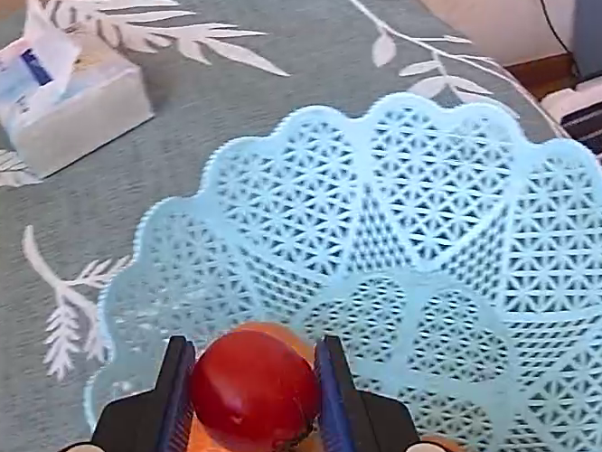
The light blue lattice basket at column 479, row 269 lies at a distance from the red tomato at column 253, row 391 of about 160 millimeters.
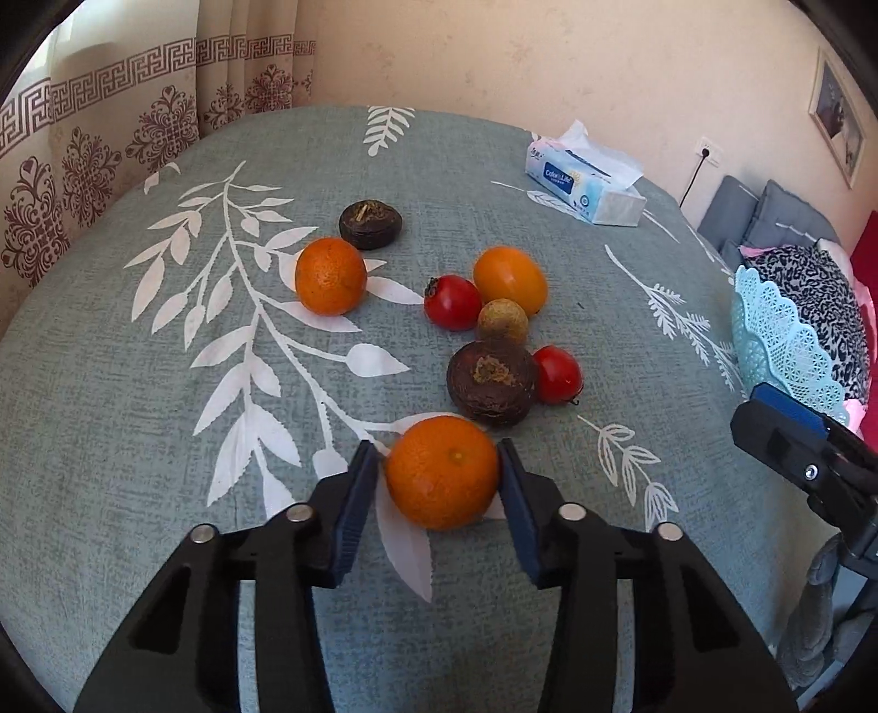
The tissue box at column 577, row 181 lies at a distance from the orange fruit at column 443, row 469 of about 320 millimeters.
